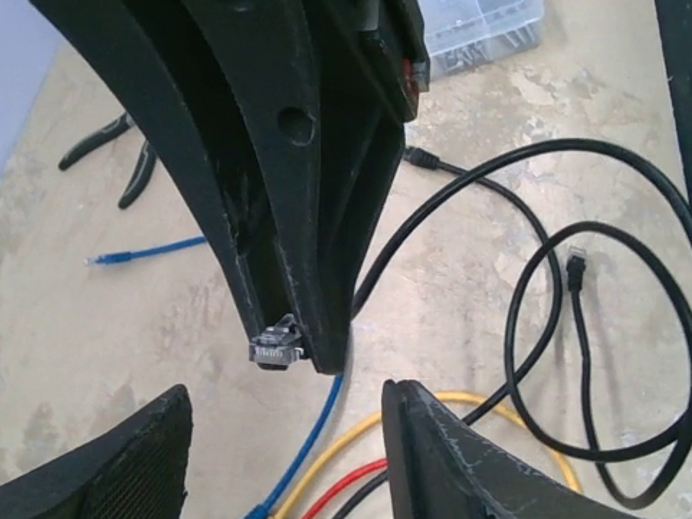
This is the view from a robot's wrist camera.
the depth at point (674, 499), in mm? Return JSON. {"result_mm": 350}
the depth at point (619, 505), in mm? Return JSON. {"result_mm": 357}
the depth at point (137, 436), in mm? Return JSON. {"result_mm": 104}
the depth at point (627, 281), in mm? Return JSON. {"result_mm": 426}
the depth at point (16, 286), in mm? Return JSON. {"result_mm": 617}
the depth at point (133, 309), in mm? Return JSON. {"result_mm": 552}
